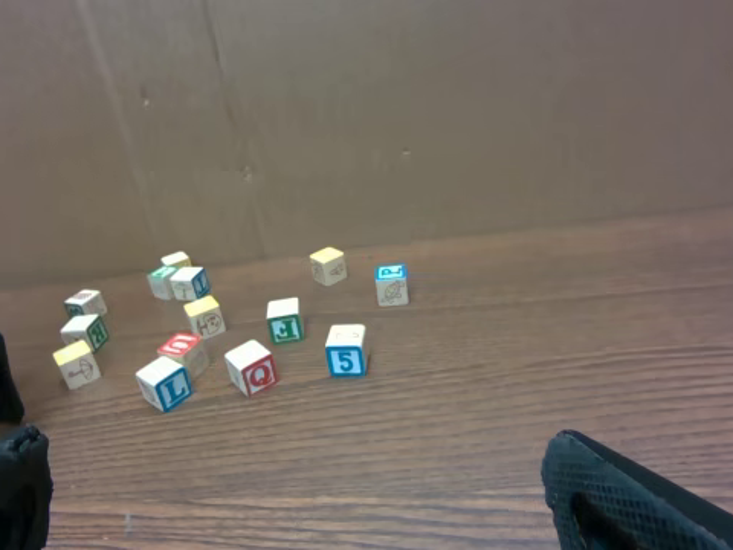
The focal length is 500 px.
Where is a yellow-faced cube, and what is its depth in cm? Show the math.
Position in the image: (206, 320)
Edges: (199, 300), (211, 336)
Apparent size = sqrt((211 - 199)**2 + (336 - 300)**2) = 38 px
Physical size ~ 3.8 cm
Distance = focal length * physical size / apparent size = 500 * 3.8 / 38 = 50.0 cm
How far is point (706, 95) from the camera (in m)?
0.507
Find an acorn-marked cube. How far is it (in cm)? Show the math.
Position in the image: (254, 375)
Edges: (242, 346), (261, 389)
Apparent size = sqrt((261 - 242)**2 + (389 - 346)**2) = 47 px
Physical size ~ 3.9 cm
Distance = focal length * physical size / apparent size = 500 * 3.9 / 47 = 41.5 cm
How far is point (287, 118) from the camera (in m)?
0.571
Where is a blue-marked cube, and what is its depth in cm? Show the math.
Position in the image: (348, 335)
Edges: (346, 324), (346, 376)
Apparent size = 376 - 324 = 52 px
Physical size ~ 4.2 cm
Distance = focal length * physical size / apparent size = 500 * 4.2 / 52 = 40.4 cm
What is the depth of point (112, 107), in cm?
59.2
